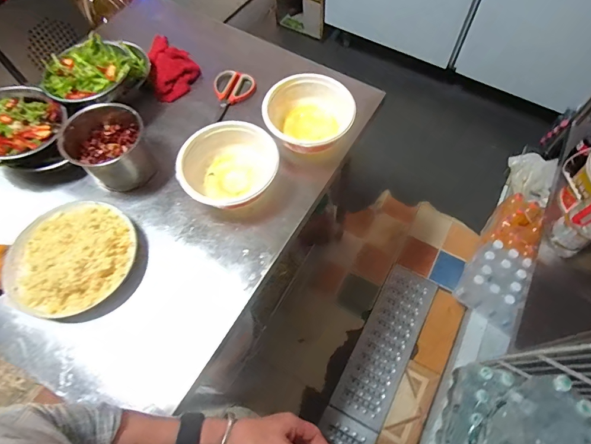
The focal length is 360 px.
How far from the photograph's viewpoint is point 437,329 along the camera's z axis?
1343 millimetres

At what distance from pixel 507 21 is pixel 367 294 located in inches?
49.98

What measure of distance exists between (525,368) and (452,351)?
37.4cm

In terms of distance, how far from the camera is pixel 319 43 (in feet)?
7.084

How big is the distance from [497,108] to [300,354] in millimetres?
1528

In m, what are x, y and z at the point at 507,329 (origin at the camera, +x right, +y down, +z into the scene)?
(0.712, 0.360, 1.147)

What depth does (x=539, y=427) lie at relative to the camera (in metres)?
0.747

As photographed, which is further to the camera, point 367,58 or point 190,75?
point 367,58

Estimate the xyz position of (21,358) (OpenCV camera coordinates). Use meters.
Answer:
(-0.416, 0.210, 0.609)

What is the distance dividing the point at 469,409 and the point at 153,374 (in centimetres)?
84.4

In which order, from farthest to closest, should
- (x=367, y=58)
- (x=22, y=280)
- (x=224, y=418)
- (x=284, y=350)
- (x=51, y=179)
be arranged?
(x=367, y=58)
(x=284, y=350)
(x=51, y=179)
(x=22, y=280)
(x=224, y=418)

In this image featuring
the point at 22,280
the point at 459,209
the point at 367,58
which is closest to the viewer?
the point at 22,280

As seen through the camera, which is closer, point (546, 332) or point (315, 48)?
point (546, 332)

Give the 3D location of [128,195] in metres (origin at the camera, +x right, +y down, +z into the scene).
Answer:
(-0.319, -0.051, 0.746)

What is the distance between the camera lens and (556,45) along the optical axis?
4.541 feet

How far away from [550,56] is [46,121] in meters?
1.765

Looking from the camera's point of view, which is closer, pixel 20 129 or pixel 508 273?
pixel 20 129

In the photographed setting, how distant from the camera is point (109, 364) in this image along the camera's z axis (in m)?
0.604

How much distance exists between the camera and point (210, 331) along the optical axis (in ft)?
1.997

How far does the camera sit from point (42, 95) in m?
0.746

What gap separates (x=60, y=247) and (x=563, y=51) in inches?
71.88

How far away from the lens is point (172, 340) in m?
0.612

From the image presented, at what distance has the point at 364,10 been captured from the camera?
1.773 metres
